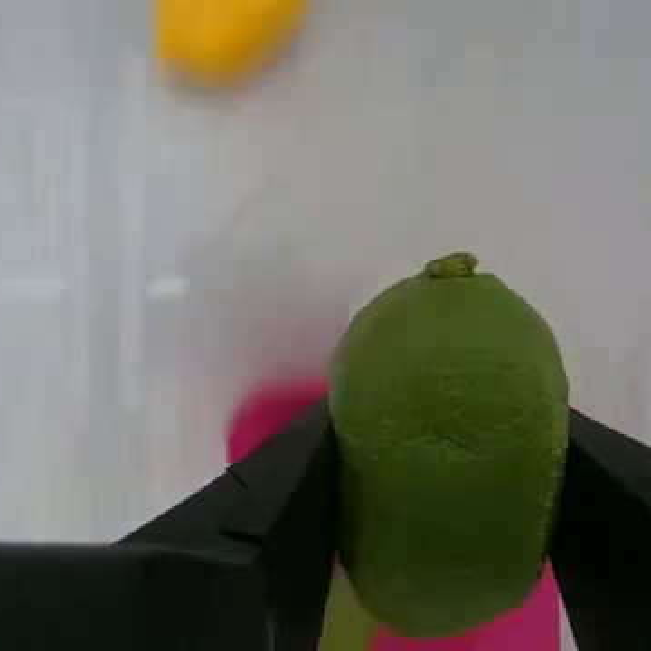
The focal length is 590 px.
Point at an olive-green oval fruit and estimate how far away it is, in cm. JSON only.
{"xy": [447, 377], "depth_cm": 8.0}
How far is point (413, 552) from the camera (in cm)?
8.3
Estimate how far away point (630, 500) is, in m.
0.068
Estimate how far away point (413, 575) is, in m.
0.084
